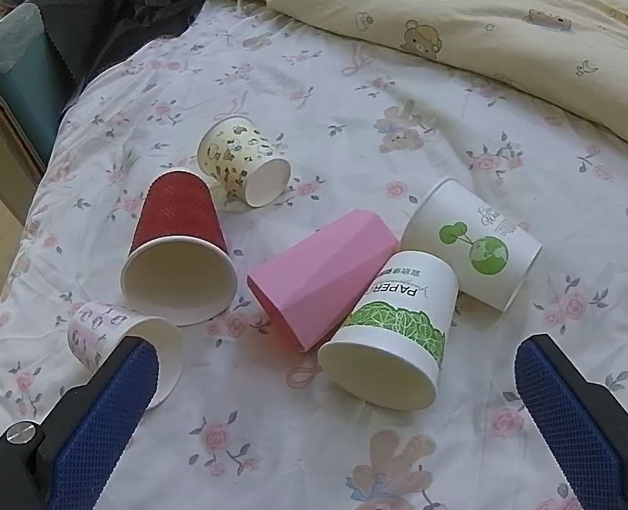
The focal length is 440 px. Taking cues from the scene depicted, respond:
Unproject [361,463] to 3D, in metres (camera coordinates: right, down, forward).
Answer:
(0.027, 0.127, 0.243)

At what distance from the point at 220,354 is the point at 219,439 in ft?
0.218

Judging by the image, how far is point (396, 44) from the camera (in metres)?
0.500

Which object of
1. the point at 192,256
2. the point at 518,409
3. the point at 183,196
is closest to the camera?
the point at 518,409

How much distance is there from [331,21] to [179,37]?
329 mm

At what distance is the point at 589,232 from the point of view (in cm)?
28.7

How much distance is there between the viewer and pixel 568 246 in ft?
0.943

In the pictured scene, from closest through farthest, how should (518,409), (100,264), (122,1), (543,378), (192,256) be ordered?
(543,378), (518,409), (192,256), (100,264), (122,1)

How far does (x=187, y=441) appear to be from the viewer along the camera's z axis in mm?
278

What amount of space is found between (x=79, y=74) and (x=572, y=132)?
2.315 ft

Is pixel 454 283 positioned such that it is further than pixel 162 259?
No

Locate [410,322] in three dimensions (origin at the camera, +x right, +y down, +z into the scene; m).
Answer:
(0.051, 0.037, 0.231)

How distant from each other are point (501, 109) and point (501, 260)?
0.213 m

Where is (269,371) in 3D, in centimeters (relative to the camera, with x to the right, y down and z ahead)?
(-3.1, 8.2, 30.2)

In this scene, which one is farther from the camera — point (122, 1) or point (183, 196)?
point (122, 1)

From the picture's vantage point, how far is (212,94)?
21.74 inches

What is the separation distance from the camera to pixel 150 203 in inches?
13.50

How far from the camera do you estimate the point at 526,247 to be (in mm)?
254

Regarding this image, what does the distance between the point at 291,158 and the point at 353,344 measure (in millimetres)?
265

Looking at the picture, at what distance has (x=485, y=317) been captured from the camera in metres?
0.284

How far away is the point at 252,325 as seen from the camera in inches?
12.88

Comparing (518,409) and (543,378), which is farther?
(518,409)

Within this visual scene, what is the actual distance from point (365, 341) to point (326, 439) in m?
0.083
